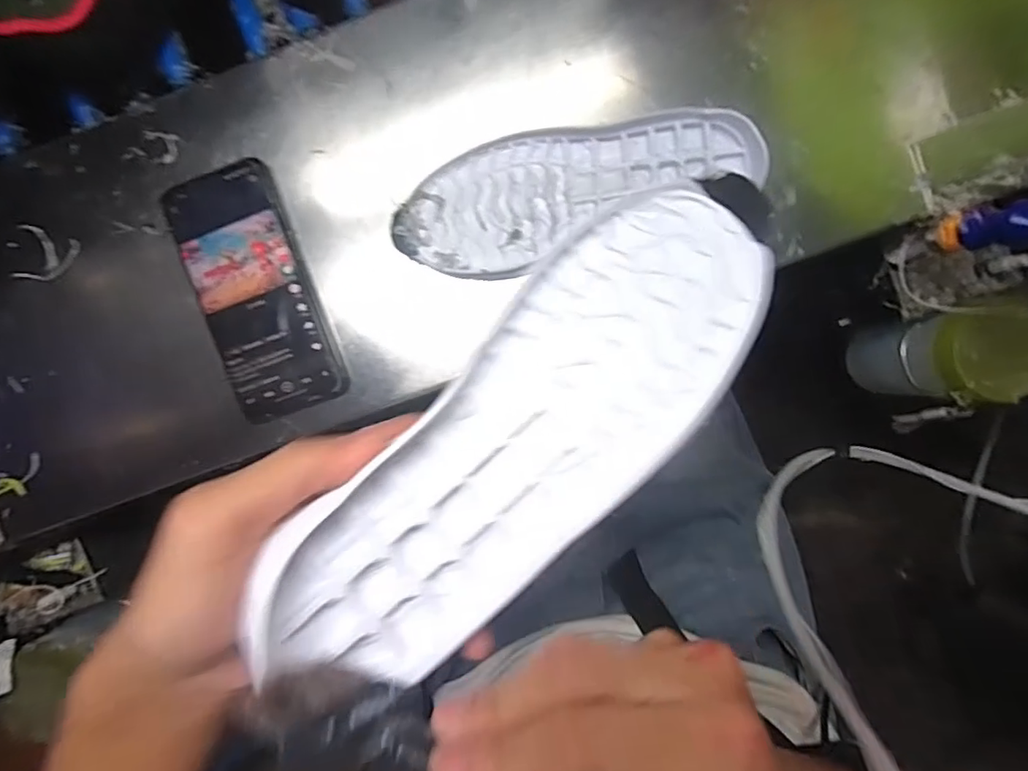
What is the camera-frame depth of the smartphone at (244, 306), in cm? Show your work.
Edges: (208, 172), (299, 410)
Real size across the line of sight ≈ 16.7 cm
Apparent size = √((299 - 208)² + (410 - 172)²) = 255 px
Focal length ≈ 550 px
Depth = focal length · real size / apparent size = 550 · 16.7 / 255 = 36.0 cm
